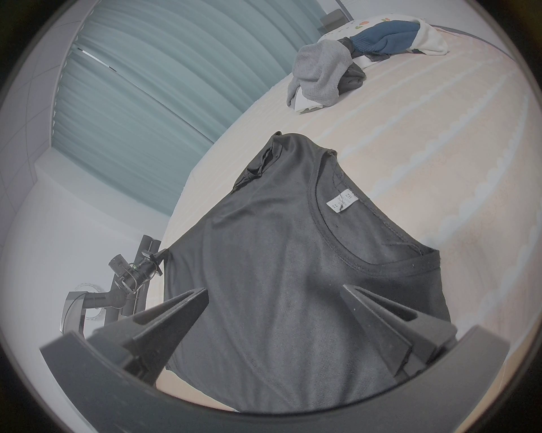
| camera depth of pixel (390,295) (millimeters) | 89 |
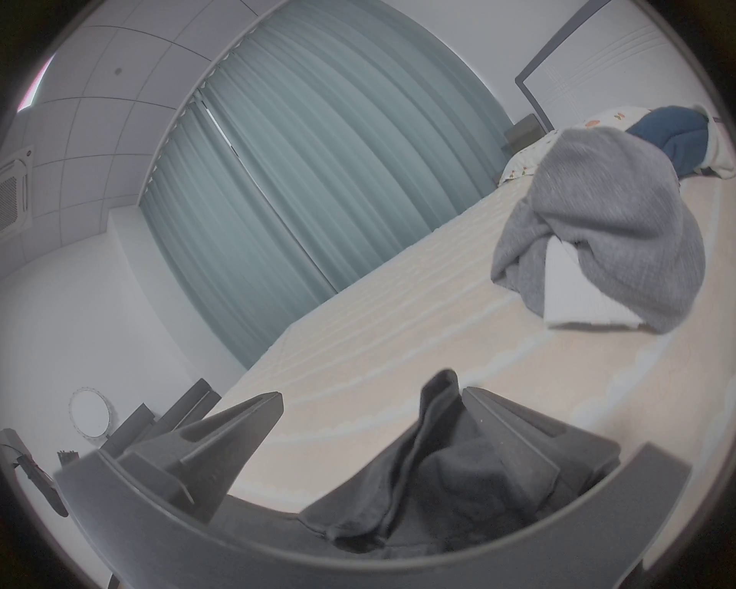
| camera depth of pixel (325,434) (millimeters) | 194 |
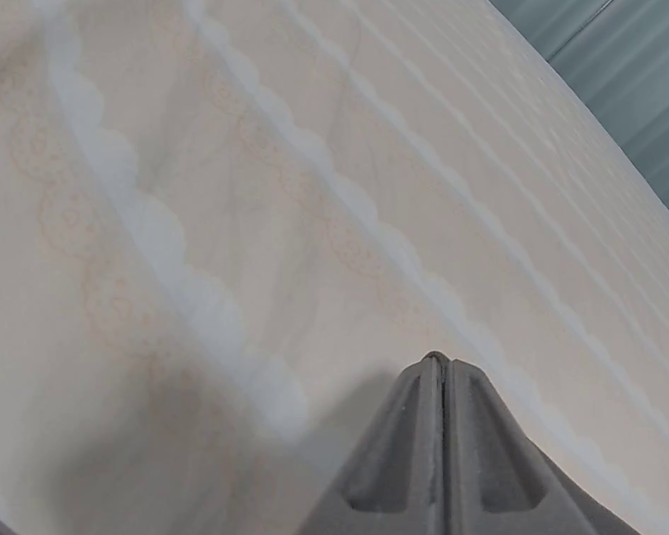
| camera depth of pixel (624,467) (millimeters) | 159 |
